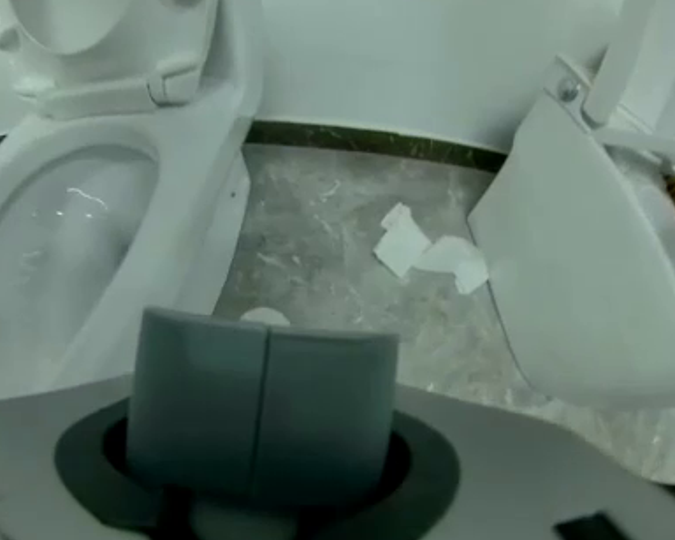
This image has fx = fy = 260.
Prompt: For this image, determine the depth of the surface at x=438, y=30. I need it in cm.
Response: 49.4 centimeters

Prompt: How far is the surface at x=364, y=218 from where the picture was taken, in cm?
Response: 72.5 centimeters

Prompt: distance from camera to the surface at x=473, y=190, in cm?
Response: 85.8 centimeters

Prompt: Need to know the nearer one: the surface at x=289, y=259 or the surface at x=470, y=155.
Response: the surface at x=289, y=259

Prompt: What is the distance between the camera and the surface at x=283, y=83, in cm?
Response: 59.2 centimeters

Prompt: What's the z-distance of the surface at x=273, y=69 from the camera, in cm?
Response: 55.2 centimeters

